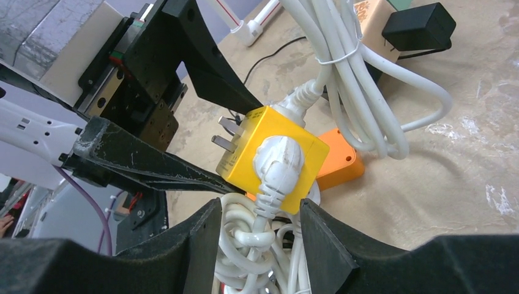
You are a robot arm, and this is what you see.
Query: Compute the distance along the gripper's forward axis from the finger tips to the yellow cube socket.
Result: Something like 54mm.
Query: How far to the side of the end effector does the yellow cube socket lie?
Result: 2mm to the right.
